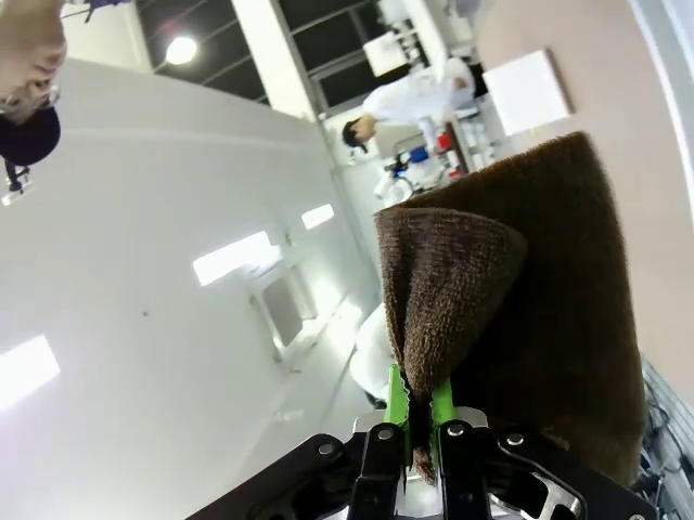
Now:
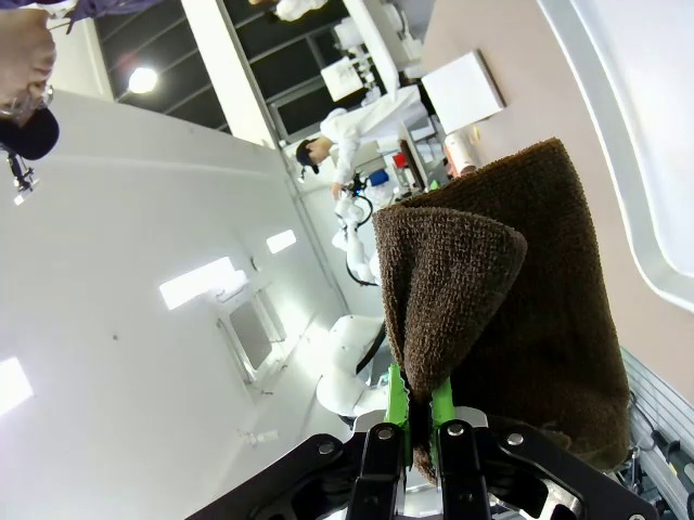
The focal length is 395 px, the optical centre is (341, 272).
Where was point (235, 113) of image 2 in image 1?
[275, 85]
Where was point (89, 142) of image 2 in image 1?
[123, 115]
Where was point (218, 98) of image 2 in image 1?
[258, 69]
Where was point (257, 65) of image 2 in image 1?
[299, 37]
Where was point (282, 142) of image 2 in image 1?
[322, 115]
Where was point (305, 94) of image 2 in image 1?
[347, 67]
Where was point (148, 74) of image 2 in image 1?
[186, 44]
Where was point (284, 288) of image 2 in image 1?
[318, 264]
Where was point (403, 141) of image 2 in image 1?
[448, 123]
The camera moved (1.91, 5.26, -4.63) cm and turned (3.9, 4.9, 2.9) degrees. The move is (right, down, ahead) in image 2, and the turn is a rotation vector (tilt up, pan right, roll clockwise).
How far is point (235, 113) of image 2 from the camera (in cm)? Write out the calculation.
Same point in image 1: (275, 85)
Lens distortion: too large to triangulate
Estimated depth ≈ 600.3 cm
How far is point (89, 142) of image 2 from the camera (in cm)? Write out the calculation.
Same point in image 1: (123, 115)
Lens distortion: too large to triangulate
Estimated depth ≈ 207.3 cm
